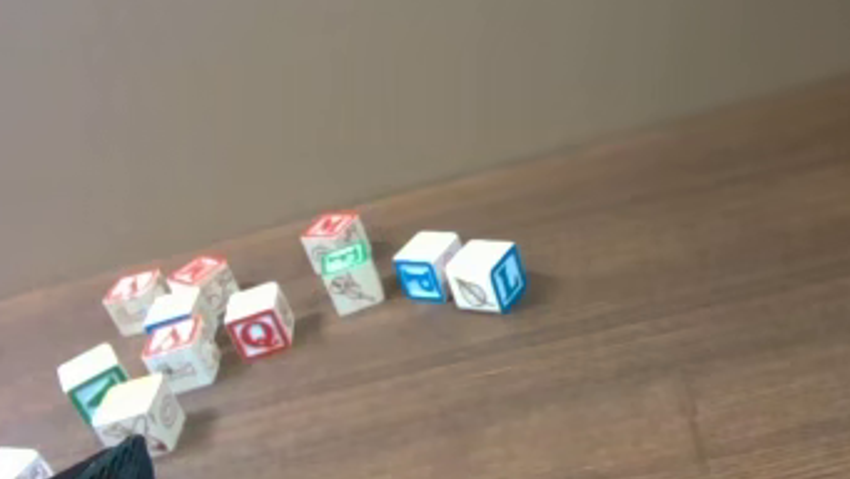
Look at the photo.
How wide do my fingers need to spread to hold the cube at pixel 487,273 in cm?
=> Around 4.3 cm across.
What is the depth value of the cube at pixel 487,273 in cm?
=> Estimated at 44.5 cm.
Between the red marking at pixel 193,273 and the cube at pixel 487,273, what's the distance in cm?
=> Best guess: 21.3 cm.
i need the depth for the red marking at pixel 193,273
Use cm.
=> Around 52.5 cm.
